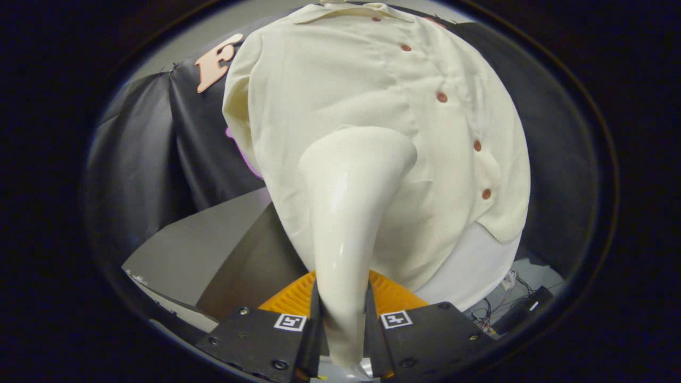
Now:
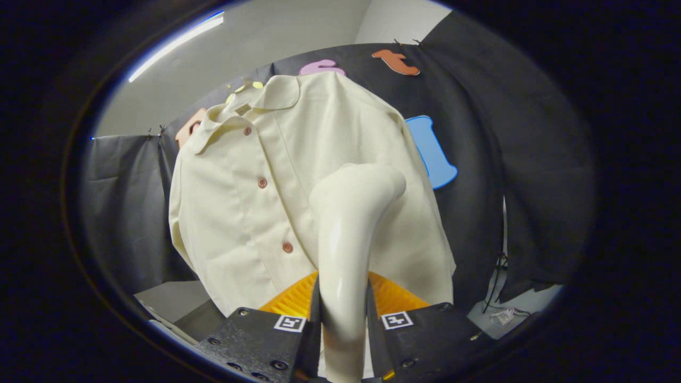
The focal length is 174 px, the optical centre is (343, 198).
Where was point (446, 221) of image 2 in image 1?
hidden
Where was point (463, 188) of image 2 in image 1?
hidden
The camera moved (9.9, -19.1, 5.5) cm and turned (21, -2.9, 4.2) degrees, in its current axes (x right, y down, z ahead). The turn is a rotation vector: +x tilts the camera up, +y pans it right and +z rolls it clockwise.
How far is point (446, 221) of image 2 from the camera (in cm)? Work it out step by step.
Same point in image 1: hidden, so can't triangulate
Estimated depth: about 53.4 cm
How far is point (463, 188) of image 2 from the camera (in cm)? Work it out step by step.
Same point in image 1: hidden, so can't triangulate
Estimated depth: about 53.3 cm
